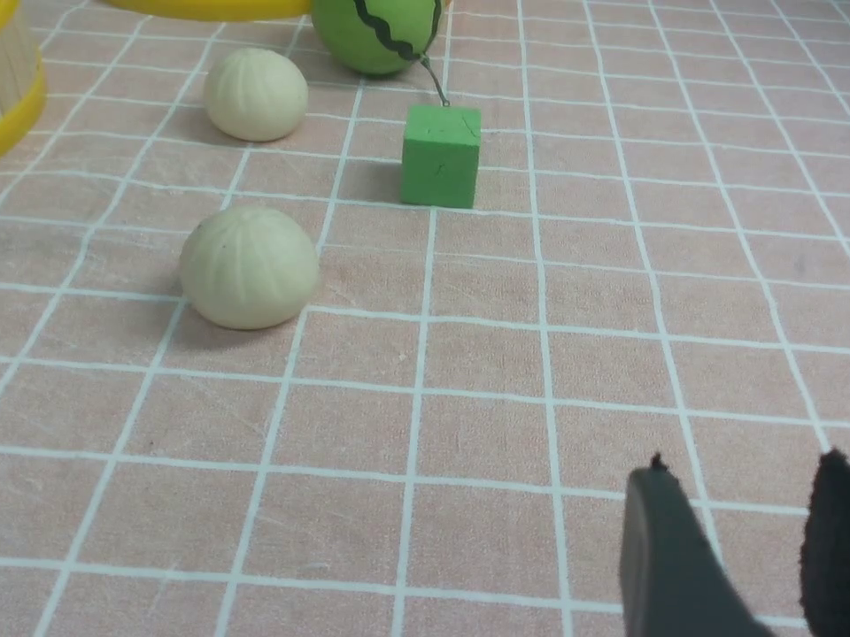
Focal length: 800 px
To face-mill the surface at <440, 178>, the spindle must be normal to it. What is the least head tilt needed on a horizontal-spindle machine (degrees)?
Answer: 0°
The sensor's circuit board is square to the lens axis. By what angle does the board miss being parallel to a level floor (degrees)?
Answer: 48°
